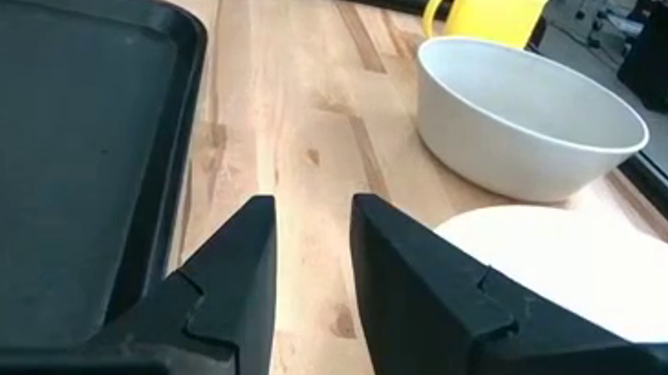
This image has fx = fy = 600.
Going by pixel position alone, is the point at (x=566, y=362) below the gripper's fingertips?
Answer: Yes.
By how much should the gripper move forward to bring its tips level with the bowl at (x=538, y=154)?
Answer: Looks like 9 inches.
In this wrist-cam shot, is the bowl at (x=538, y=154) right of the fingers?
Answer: yes
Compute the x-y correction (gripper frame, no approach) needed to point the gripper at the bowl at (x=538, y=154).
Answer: Shift 6 inches right and 3 inches down.
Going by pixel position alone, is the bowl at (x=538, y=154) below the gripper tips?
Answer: No.
